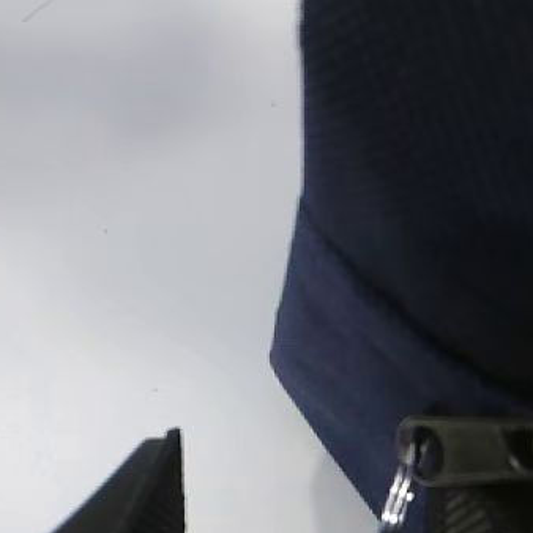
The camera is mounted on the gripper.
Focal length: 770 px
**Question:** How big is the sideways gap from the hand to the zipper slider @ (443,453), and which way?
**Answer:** Right by 0.7in.

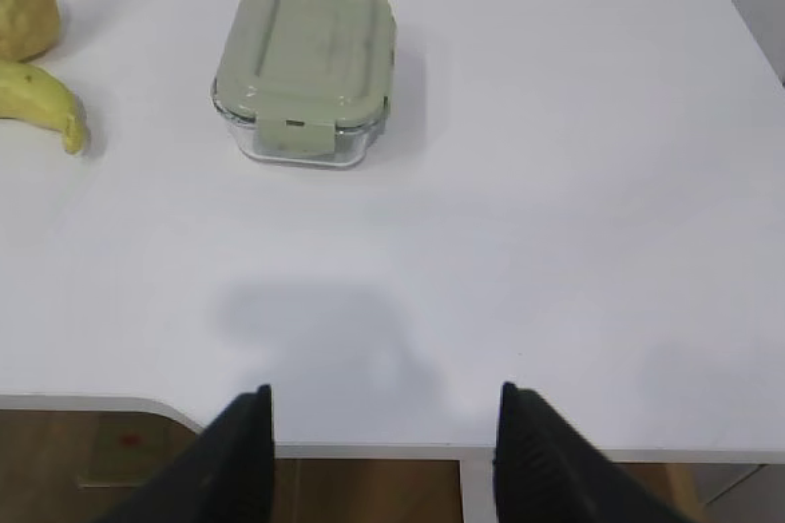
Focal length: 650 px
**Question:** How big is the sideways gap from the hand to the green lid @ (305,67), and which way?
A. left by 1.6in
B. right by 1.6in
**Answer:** A

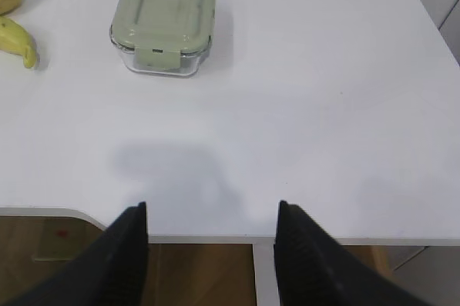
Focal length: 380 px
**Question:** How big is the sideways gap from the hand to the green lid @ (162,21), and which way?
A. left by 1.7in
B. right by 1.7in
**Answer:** A

